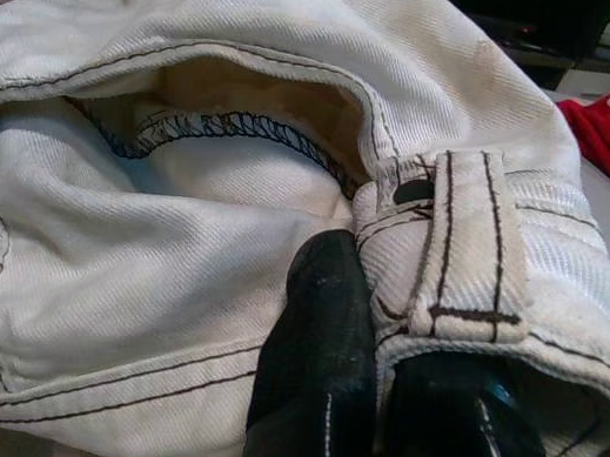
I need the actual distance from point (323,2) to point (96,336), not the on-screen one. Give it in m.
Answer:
0.080
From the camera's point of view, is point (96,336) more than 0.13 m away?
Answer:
no
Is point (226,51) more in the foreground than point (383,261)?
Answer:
no
